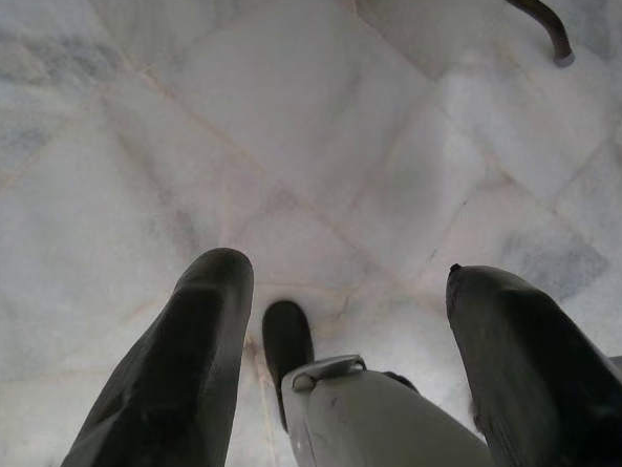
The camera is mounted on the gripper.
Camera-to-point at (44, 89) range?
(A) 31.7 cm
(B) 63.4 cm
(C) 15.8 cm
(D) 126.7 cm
(B)
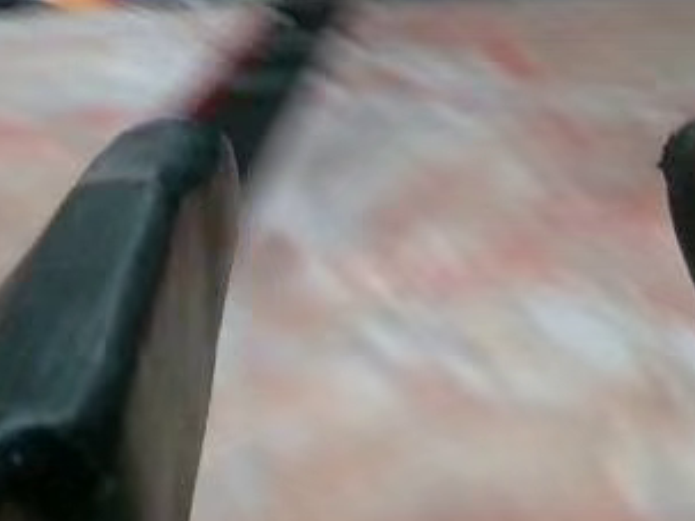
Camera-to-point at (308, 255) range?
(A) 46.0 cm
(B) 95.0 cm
(A)
